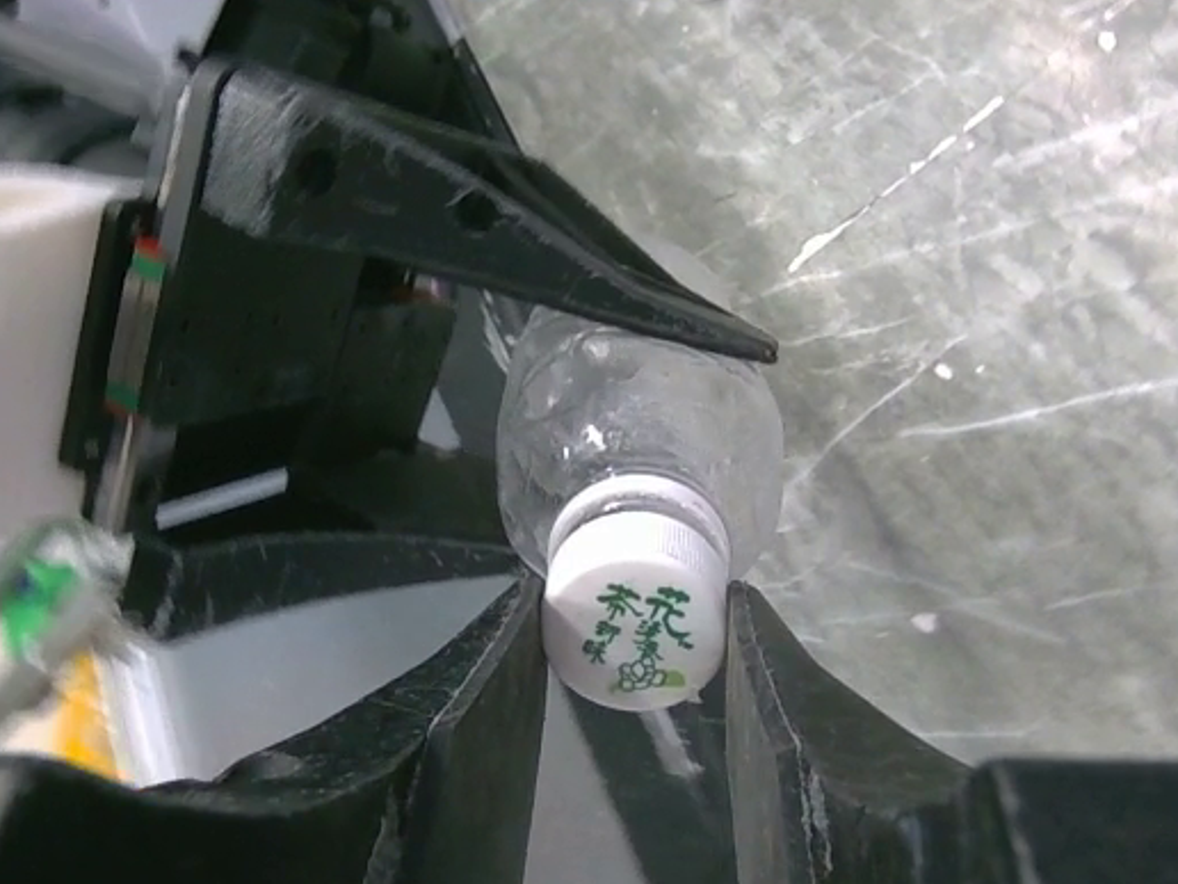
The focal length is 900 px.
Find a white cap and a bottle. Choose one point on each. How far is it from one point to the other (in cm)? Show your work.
White cap: at (638, 576), depth ~ 13.6 cm
Bottle: at (638, 439), depth ~ 16.9 cm
Offset across the image ~ 2.3 cm
Depth offset = 16.9 - 13.6 = 3.3 cm
Total distance = sqrt(offset across the image**2 + depth offset**2) = sqrt(2.3**2 + 3.3**2) = 4.0 cm
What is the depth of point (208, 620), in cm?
16.5
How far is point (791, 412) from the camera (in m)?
0.420
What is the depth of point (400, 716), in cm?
8.9
